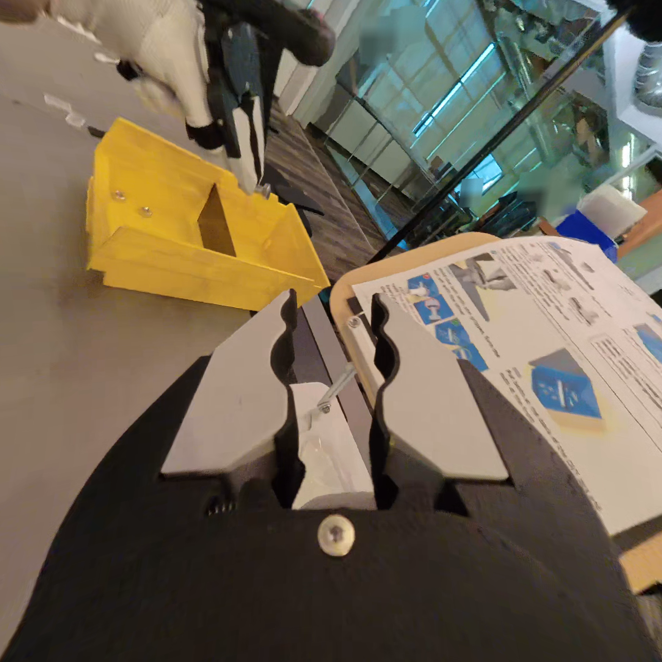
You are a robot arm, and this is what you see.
Question: How much farther than the spot at (262, 347) is the spot at (333, 184) from the camera in inches?
Answer: roughly 151.6 inches

Question: Out of the spot at (280, 387) and the spot at (257, 87), which one is the farther away?
Answer: the spot at (257, 87)

Question: How far is the spot at (262, 347) to the spot at (409, 280) in inches?
Answer: roughly 11.1 inches

Question: What's the straight distance from the spot at (257, 87) over to the spot at (250, 72) in inches?
Answer: roughly 0.9 inches

Question: Estimate the distance between the camera and the spot at (95, 360). Answer in inches.
Answer: roughly 12.0 inches

Question: How far back from the lens is the spot at (409, 280) in inches?
Answer: roughly 13.7 inches

Question: Need depth of the spot at (250, 72) from the camera. Answer in inches.
Answer: roughly 11.4 inches

